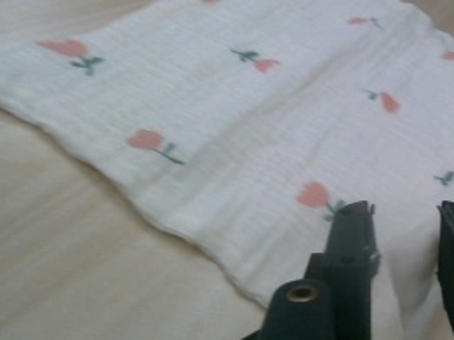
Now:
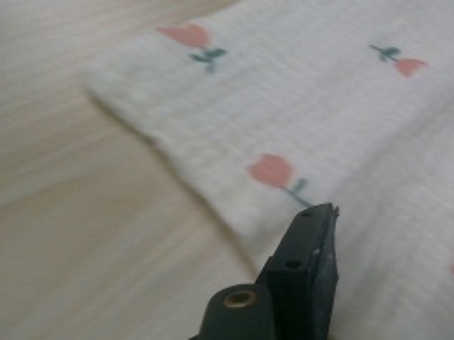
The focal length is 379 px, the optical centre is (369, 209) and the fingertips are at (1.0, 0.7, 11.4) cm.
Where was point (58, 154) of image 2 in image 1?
out of view
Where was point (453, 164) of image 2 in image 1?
[302, 131]
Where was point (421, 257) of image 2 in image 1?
[274, 193]
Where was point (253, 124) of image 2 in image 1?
[129, 111]
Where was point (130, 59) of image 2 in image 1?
[14, 66]
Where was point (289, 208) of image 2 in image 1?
[162, 163]
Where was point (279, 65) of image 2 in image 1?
[151, 68]
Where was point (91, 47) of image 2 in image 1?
out of view
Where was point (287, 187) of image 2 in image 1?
[159, 149]
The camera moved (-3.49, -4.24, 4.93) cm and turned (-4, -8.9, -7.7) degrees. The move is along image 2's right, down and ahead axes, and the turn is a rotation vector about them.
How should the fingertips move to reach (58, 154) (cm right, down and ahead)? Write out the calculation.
Match in image 1: out of view, so can't triangulate
Depth ≈ 12.0 cm
Right of the camera ≈ -10.0 cm
Down from the camera ≈ -1.8 cm
From the fingertips = (right, down, depth) - fingertips = (-10.0, -1.8, 12.0) - (1.0, 0.7, 11.4) = (-11.0, -2.5, 0.6) cm
Between the fingers? no
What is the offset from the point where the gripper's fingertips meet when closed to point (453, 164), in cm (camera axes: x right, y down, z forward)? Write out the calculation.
Match in image 1: (302, 131)
Lens distortion: small
Corrected for the turn = (302, 131) rotated by (4, 8.9, 7.7) degrees = (374, 100)
Shift in x = 374 - 453 = -79 px
Pixels from centre = 374 - 369 = 5 px
Depth = (focal length * move right - pixels from centre * move ahead) / shift = (379 * (-3.49) - 5 * 4.93) / (-79) = (-1322.71 - 24.65) / (-79) = -1347.36 / (-79) = 17.1 cm
Right of the camera = (x - centre x) * depth / focal length = (453 - 369) * 17.1 / 379 = 3.8 cm
Down from the camera = (y - centre y) * depth / focal length = (164 - 209) * 17.1 / 379 = -2.0 cm
From the fingertips = (right, down, depth) - fingertips = (3.8, -2.0, 17.1) - (1.0, 0.7, 11.4) = (2.8, -2.7, 5.7) cm
Between the fingers? no
